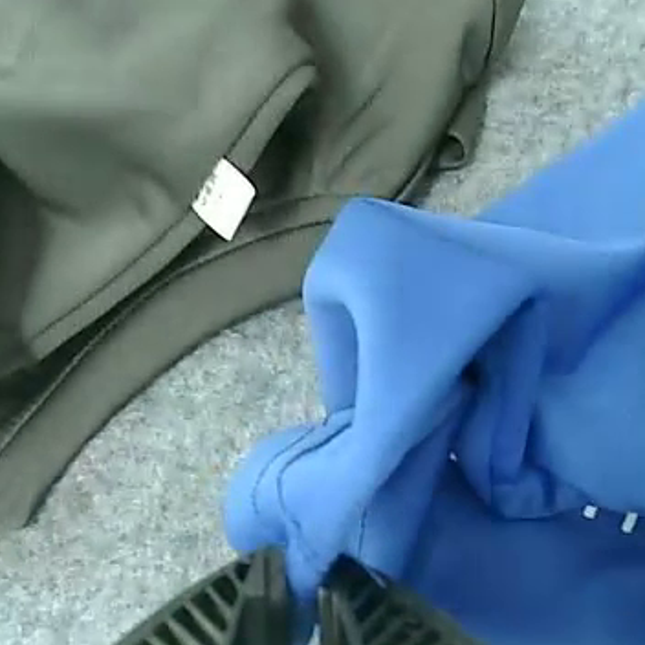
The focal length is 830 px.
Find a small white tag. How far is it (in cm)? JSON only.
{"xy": [224, 202], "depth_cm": 18.1}
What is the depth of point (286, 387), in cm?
19.3
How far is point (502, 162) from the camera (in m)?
0.21
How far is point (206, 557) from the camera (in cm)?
18.6
